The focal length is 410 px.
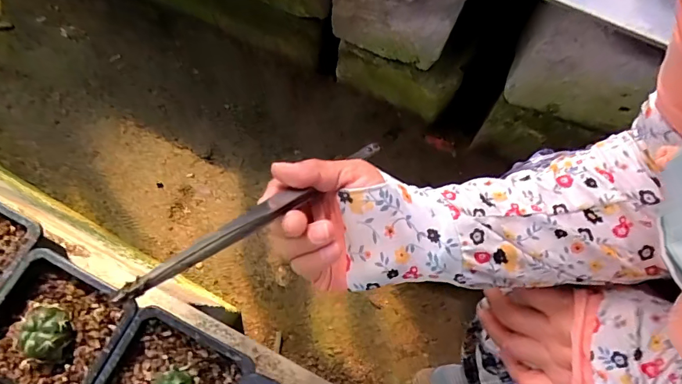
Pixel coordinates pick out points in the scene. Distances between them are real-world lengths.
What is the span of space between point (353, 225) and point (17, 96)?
0.975m

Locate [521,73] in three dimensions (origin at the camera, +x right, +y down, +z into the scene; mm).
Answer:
(290, -191, 667)

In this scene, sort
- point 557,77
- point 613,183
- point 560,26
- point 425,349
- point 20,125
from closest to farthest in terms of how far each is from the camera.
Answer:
point 613,183 → point 560,26 → point 557,77 → point 425,349 → point 20,125

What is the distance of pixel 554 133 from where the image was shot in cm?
71.4

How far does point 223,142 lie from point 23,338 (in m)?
0.626

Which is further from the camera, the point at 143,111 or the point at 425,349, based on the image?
the point at 143,111

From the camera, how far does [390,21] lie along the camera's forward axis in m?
0.654

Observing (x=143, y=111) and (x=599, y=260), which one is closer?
(x=599, y=260)

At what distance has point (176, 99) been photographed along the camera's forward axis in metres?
0.903

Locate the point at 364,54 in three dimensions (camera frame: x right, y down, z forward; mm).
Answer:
(42, -251, 749)

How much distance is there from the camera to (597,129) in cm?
72.1

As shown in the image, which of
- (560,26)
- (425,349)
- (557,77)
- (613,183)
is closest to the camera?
(613,183)

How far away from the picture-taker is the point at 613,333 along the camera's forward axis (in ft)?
1.021

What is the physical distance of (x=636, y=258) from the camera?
0.967ft

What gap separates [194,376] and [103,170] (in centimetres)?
69.5

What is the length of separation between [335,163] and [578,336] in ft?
0.760

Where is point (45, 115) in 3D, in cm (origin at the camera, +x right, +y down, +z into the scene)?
(-65.4, -16.9, 87.4)

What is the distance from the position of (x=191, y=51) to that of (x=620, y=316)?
0.920 metres

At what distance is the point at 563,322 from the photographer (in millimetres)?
330

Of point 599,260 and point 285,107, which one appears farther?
point 285,107

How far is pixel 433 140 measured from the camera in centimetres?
85.7

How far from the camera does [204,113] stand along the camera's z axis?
89.3 centimetres

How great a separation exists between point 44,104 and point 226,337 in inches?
32.82
